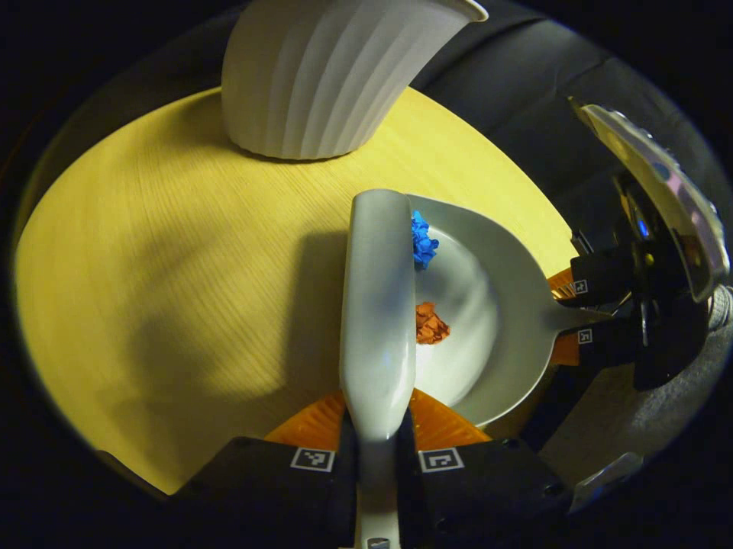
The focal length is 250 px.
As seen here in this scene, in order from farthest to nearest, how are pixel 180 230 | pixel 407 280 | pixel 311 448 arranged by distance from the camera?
pixel 180 230, pixel 407 280, pixel 311 448

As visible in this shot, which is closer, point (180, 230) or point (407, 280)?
point (407, 280)

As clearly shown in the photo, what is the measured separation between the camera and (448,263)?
0.193 m

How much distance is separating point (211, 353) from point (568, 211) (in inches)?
35.58

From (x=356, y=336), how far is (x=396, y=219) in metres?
0.066

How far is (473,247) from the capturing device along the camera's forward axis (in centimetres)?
19.7

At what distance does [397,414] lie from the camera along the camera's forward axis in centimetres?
8.4

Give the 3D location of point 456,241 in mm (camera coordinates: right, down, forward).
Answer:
(79, -33, 201)

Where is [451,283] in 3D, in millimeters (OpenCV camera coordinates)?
(68, 8, 188)

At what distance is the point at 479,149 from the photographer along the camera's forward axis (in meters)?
0.317

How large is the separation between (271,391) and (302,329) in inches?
2.17

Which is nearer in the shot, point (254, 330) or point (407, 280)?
point (407, 280)

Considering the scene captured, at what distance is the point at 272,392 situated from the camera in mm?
139

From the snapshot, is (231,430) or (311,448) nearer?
(311,448)

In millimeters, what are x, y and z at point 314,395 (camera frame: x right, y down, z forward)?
(-37, 94, 146)

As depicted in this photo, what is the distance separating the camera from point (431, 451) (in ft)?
0.205

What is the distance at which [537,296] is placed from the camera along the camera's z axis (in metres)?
0.171

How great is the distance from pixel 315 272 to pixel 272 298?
0.038 metres

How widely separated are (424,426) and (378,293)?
0.069m

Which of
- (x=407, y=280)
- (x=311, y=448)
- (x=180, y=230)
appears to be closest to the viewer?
(x=311, y=448)

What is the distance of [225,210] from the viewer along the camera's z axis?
16.3 cm

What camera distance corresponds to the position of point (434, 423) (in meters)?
0.084

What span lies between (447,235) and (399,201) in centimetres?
9.6
